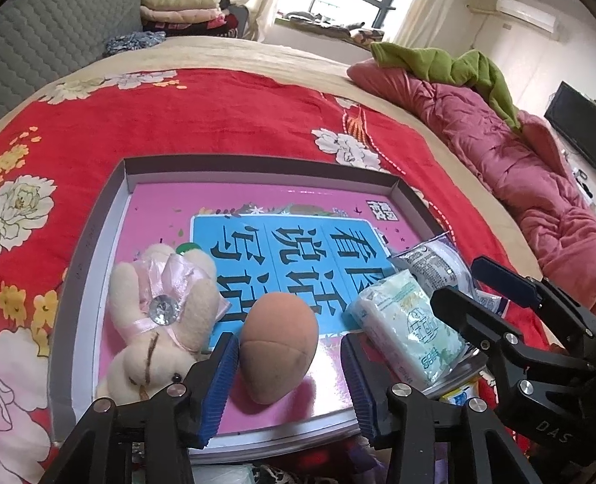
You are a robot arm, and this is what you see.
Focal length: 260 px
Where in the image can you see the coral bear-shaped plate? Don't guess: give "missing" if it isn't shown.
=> missing
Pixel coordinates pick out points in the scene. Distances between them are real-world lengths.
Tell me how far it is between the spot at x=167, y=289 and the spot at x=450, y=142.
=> 869 millimeters.
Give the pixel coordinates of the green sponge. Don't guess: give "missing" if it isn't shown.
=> missing
